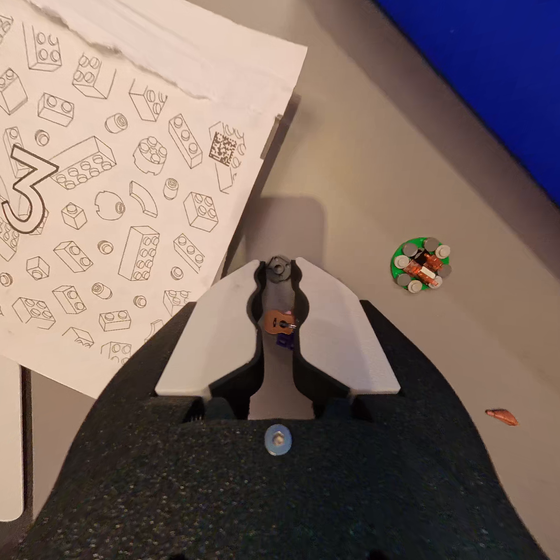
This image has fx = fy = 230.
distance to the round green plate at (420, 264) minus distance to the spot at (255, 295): 4 cm
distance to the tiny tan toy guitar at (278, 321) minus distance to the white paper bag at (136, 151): 3 cm
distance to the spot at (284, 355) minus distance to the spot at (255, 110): 7 cm
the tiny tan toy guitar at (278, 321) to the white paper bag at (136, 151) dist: 11 cm
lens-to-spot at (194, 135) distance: 11 cm
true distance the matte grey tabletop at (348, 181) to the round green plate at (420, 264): 6 cm
